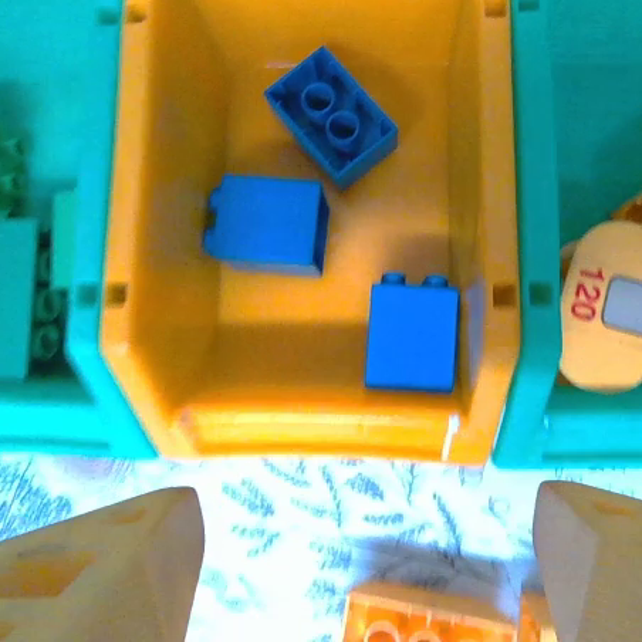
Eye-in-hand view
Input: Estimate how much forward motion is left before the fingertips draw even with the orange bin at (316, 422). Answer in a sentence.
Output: Measured along the approach axis, the fingertips are short of the orange bin at (316, 422) by 8.6 centimeters.
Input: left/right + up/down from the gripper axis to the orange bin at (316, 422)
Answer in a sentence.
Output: To line the gripper up with the orange bin at (316, 422) in its own frame, it should move 1.6 centimeters to the left and 4.7 centimeters down.
